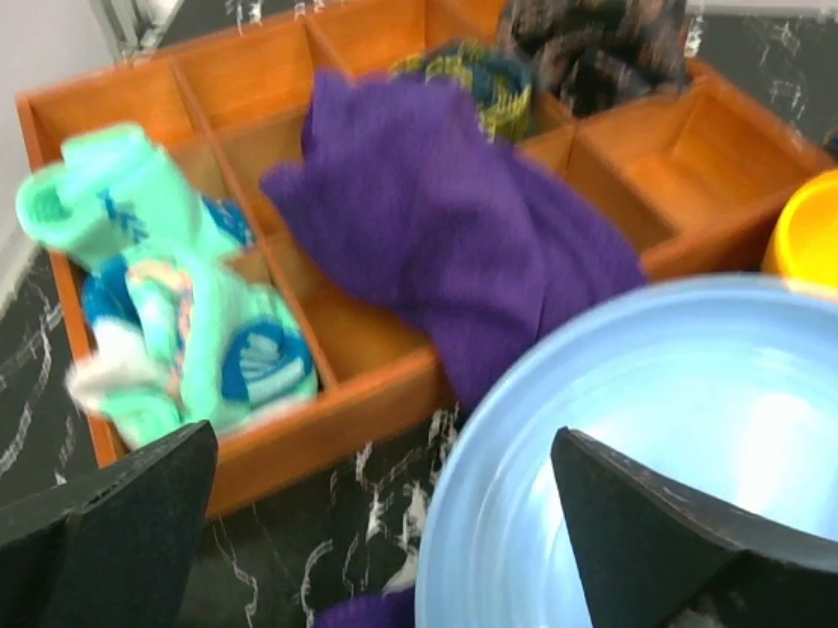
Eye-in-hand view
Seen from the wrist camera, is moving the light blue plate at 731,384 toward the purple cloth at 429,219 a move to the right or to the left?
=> Left.
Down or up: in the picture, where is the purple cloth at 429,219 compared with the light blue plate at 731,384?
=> Up.
